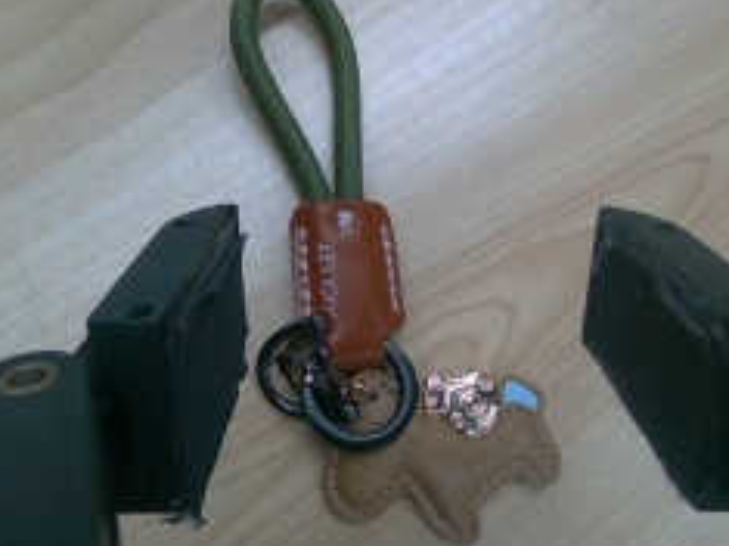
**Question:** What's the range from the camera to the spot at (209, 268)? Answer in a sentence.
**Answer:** It's roughly 0.094 m from the lens.

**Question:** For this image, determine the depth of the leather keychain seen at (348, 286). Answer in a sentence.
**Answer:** It's roughly 0.159 m from the lens.

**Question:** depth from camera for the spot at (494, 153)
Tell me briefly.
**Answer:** Close to 0.184 m.

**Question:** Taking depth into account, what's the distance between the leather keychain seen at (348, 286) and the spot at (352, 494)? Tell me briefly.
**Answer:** About 0.049 m apart.

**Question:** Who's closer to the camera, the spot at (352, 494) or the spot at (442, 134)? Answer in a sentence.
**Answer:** The spot at (352, 494) is closer.

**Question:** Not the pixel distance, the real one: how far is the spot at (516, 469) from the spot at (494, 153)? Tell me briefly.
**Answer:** Estimated: 0.083 m.

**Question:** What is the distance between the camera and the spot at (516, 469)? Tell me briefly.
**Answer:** Approximately 0.164 m.

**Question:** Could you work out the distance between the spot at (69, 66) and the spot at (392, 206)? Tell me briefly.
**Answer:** About 0.090 m.

